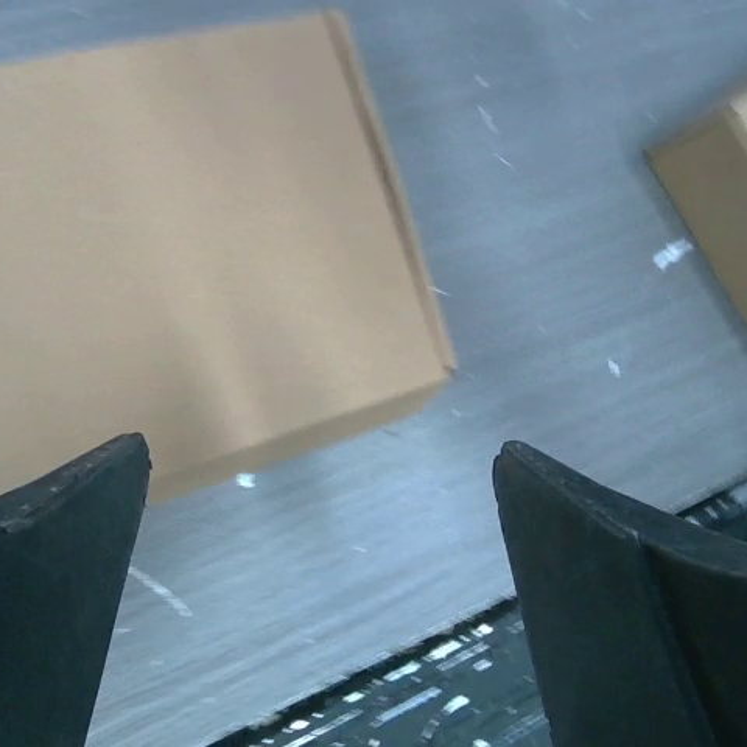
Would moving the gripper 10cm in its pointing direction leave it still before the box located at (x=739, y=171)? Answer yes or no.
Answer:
yes
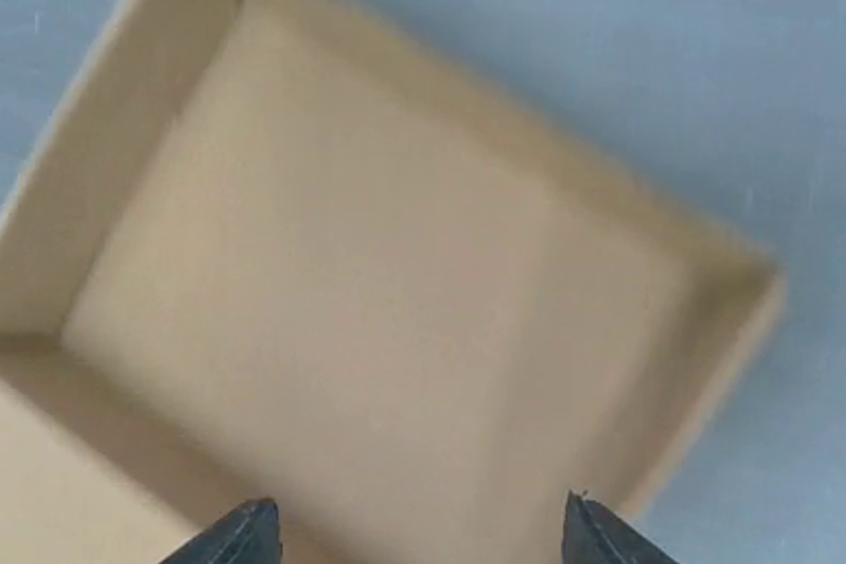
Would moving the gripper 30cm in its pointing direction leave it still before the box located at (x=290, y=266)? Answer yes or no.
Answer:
no
